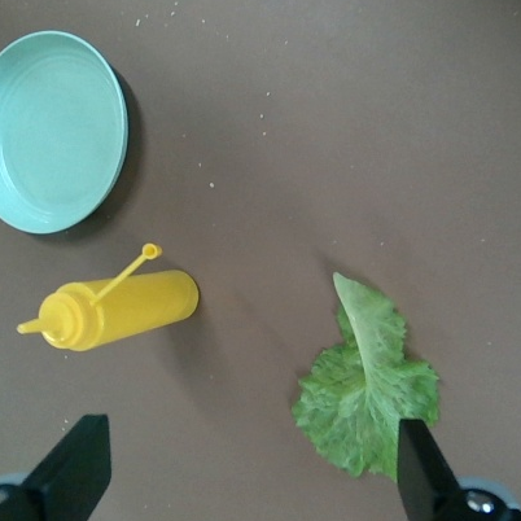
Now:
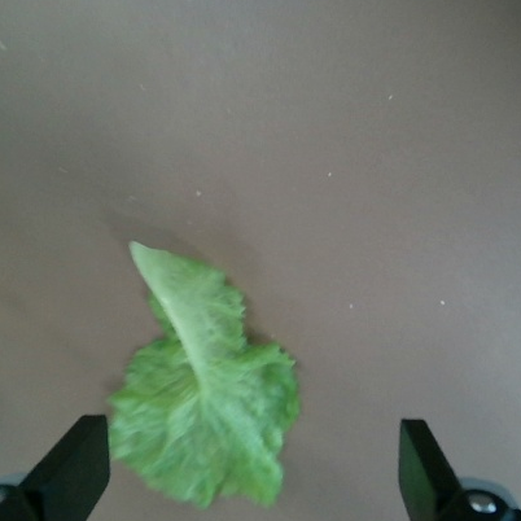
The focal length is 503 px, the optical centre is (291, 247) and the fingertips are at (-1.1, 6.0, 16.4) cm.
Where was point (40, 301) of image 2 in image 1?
[263, 305]
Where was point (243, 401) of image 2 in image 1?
[395, 401]
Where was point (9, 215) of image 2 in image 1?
[252, 244]
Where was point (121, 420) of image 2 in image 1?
[306, 397]
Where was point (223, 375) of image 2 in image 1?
[384, 377]
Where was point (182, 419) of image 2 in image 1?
[349, 404]
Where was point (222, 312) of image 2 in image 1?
[389, 331]
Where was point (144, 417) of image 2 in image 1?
[323, 398]
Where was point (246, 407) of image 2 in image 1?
[397, 406]
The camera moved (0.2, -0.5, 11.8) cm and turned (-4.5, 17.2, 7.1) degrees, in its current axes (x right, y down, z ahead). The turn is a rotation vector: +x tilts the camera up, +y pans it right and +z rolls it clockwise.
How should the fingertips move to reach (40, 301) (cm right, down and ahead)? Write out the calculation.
Same point in image 1: (263, 305)
Lens distortion: small
Corrected for the turn = (263, 305) rotated by (4.5, -17.2, -7.1) degrees = (111, 280)
Shift in x = 111 - 40 = 71 px
Pixels from centre = 111 - 291 = -180 px
Depth = (focal length * move right - pixels from centre * move ahead) / shift = (503 * 0.2 - (-180) * 11.8) / 71 = (100.6 - (-2124)) / 71 = 2224.6 / 71 = 31.3 cm
Right of the camera = (x - centre x) * depth / focal length = (40 - 291) * 31.3 / 503 = -15.6 cm
Down from the camera = (y - centre y) * depth / focal length = (301 - 247) * 31.3 / 503 = 3.4 cm
Offset = (right, down, depth) - fingertips = (-15.6, 3.4, 31.3) - (-1.1, 6.0, 16.4) = (-14.5, -2.6, 14.9) cm
Would the fingertips close on that exact spot? no
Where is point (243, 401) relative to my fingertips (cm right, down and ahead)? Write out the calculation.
Same point in image 1: (395, 401)
Lens distortion: small
Corrected for the turn = (395, 401) rotated by (4.5, -17.2, -7.1) degrees = (257, 352)
Shift in y = 352 - 401 = -49 px
Pixels from centre = 352 - 247 = 105 px
Depth = (focal length * move down - pixels from centre * move ahead) / shift = (503 * (-0.5) - 105 * 11.8) / (-49) = (-251.5 - 1239) / (-49) = -1490.5 / (-49) = 30.4 cm
Right of the camera = (x - centre x) * depth / focal length = (243 - 291) * 30.4 / 503 = -2.9 cm
Down from the camera = (y - centre y) * depth / focal length = (401 - 247) * 30.4 / 503 = 9.3 cm
Offset = (right, down, depth) - fingertips = (-2.9, 9.3, 30.4) - (-1.1, 6.0, 16.4) = (-1.8, 3.3, 14.0) cm
Would the fingertips close on that exact spot? no
